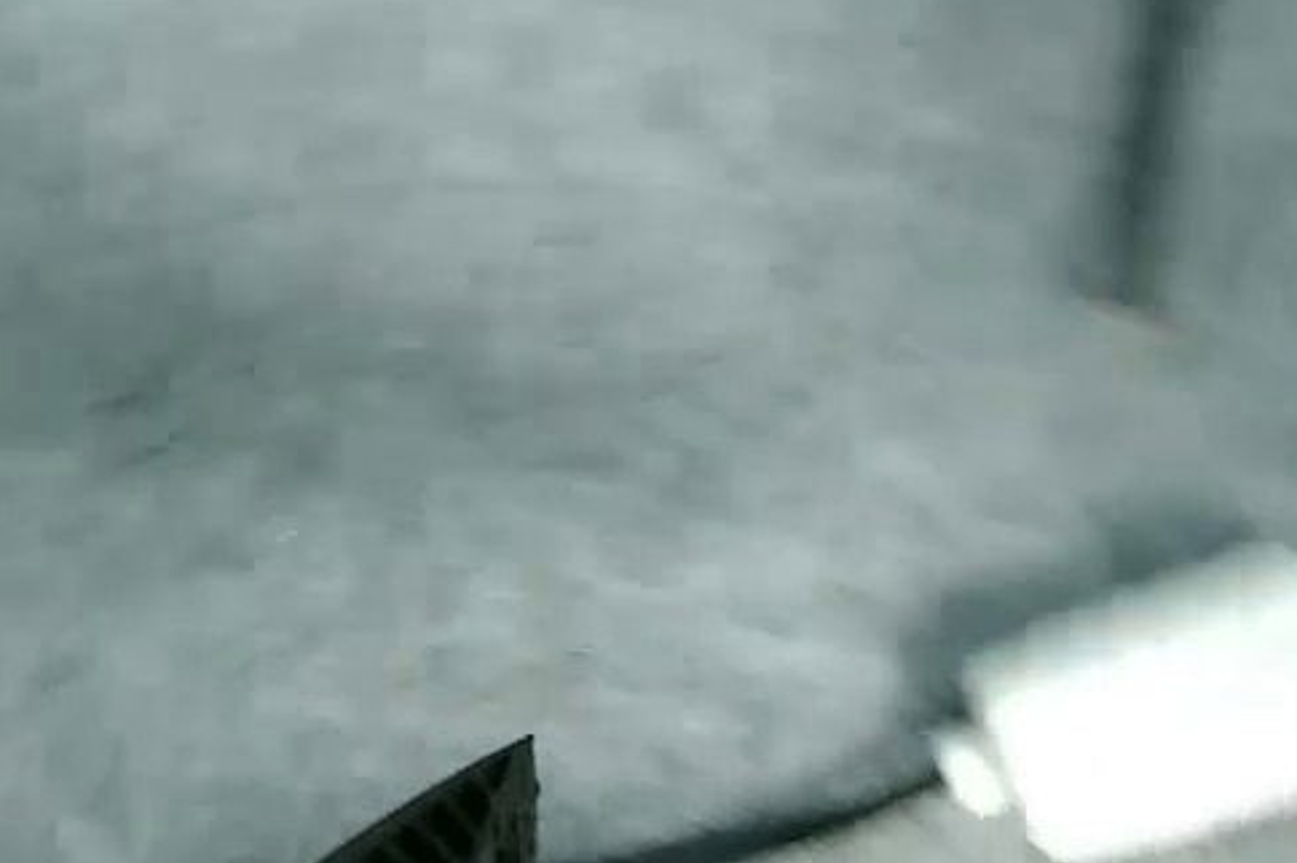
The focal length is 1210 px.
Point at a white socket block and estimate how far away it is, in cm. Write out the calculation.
Pixel: (1177, 711)
Endpoints: (1122, 593), (1202, 835)
Size in the image = √((1202 − 1122)² + (835 − 593)²) = 255 px
Physical size ≈ 3.6 cm
Distance from the camera = focal length × physical size / size in the image = 1210 × 3.6 / 255 = 17.1 cm
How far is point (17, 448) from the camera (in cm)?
19.6
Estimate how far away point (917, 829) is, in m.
0.193
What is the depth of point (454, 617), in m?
0.194
